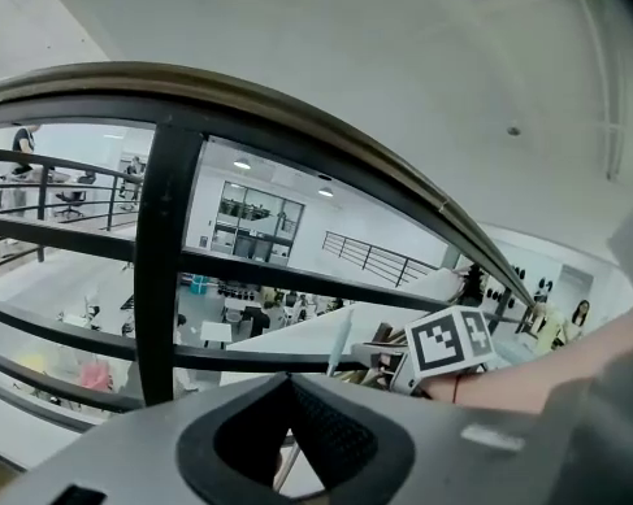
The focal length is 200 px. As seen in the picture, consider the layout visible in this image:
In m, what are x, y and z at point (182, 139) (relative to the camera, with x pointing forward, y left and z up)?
(0.182, 0.147, 0.137)

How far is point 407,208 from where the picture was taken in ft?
1.116

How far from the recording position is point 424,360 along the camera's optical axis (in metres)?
0.186

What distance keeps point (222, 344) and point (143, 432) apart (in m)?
4.681

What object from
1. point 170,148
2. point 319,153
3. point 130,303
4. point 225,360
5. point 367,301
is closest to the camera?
point 170,148

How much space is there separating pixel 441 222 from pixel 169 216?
1.546 feet

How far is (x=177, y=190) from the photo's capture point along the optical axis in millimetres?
193

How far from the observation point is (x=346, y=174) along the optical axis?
27.6 centimetres

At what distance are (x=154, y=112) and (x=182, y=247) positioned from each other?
0.557 ft

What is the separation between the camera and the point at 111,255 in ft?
0.555

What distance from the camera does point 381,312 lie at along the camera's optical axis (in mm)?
2799

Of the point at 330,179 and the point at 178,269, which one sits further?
the point at 330,179

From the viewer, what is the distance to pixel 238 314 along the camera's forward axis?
4.992 meters

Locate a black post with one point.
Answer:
(160,260)

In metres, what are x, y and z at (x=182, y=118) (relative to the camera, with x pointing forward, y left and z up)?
(0.173, 0.144, 0.160)

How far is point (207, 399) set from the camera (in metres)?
0.061

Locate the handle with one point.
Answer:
(345, 338)

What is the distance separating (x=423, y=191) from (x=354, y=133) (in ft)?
0.536

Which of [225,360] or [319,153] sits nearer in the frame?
[319,153]
